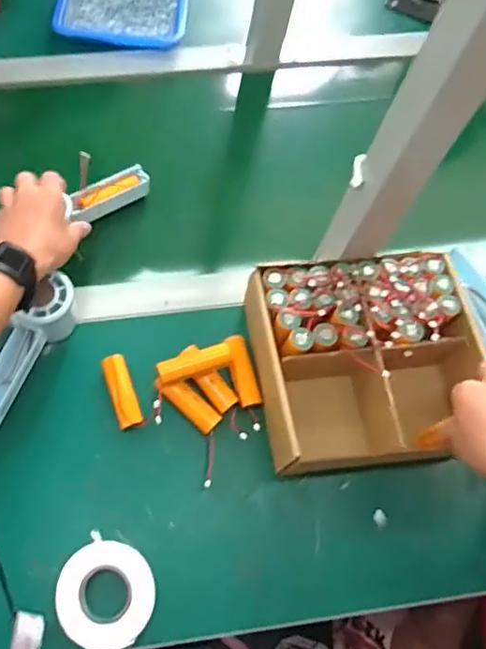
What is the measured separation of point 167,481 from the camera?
502mm

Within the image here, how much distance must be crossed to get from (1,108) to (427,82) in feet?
2.04

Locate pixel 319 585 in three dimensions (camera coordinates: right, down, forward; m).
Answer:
(0.064, 0.226, 0.490)

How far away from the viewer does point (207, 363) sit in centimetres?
52.5

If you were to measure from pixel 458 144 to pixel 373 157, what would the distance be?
1136 mm

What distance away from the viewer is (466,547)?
527 mm

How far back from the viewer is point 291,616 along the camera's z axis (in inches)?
18.79

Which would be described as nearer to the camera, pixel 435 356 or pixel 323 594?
pixel 323 594

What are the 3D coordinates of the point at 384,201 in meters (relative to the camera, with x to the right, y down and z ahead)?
(0.112, -0.100, 0.460)

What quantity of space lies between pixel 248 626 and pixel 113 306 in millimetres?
363

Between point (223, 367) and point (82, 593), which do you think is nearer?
point (82, 593)

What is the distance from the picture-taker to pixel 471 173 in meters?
1.84

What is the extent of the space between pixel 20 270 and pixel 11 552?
0.25 meters

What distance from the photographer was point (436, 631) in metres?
0.82

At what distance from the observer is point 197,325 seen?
565 mm

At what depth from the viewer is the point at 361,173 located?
0.47 metres

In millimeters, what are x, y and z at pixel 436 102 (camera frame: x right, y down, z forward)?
(122, -142, 367)

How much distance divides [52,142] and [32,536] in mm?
621

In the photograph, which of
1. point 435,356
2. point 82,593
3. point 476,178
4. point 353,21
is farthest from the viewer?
point 476,178

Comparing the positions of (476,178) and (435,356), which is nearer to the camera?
(435,356)

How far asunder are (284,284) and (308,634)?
920mm

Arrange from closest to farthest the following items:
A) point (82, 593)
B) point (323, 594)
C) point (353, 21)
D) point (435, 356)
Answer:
point (82, 593) < point (323, 594) < point (435, 356) < point (353, 21)

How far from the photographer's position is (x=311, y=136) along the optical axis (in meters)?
0.81
